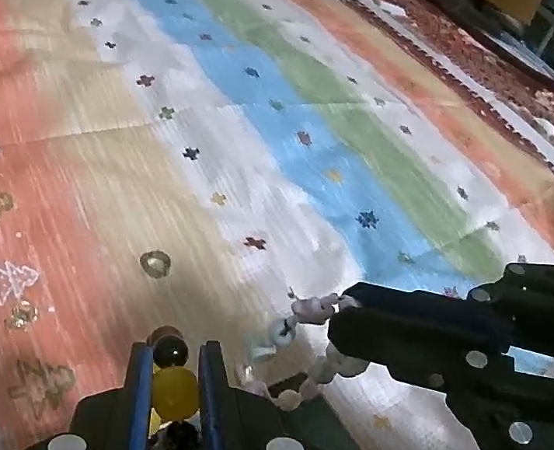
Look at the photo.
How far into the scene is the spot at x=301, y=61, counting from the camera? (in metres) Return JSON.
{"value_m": 0.647}

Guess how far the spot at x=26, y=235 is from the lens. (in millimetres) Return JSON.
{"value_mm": 310}

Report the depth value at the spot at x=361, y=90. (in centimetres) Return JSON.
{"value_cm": 66.3}

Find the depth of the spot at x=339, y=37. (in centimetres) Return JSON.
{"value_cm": 79.8}

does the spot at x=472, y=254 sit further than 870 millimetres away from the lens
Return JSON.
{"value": false}

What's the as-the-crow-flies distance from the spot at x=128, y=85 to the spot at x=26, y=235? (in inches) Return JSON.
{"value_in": 9.0}

